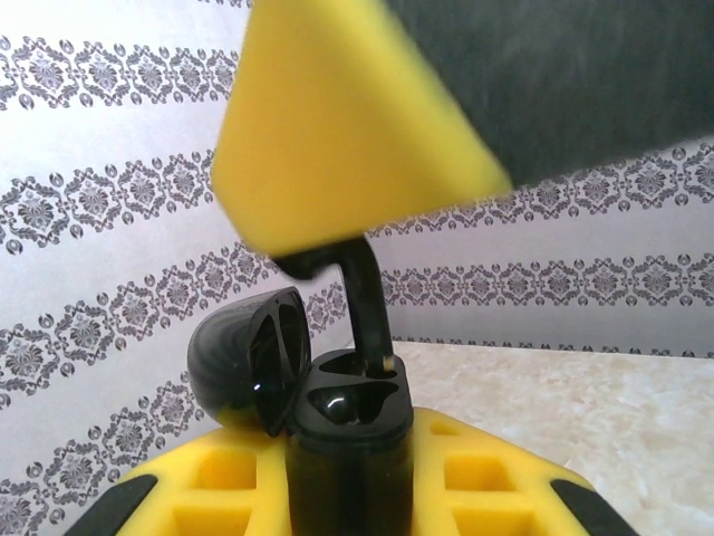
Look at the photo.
- Distance of the black earbud @ (368, 303) from the lens? A rough figure will do.
- Approximately 3 inches.
- quick q: the surface at (685, 408) farther from cam than the black charging case @ (347, 448)?
- Yes.
- Which has the larger distance to the camera, the surface at (584, 285) or the surface at (42, 304)?
- The surface at (584, 285).
- How much is the distance from the black charging case @ (347, 448) to the black earbud @ (368, 303)? A rough figure will do.
- Approximately 1 inch.
